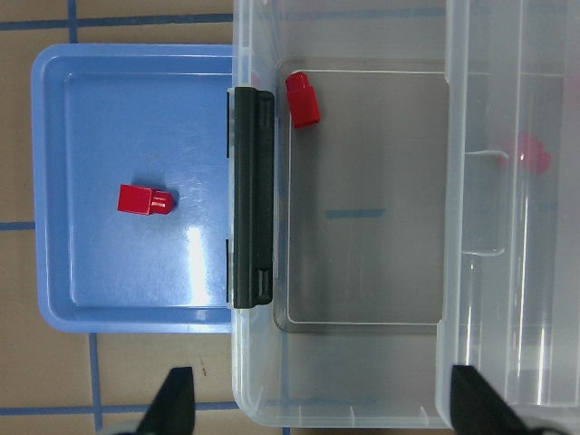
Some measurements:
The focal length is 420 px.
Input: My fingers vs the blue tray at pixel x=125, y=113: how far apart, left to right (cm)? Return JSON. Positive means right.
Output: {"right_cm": -21.4}
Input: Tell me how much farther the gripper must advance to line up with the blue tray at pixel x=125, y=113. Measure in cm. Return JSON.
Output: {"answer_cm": 36.2}
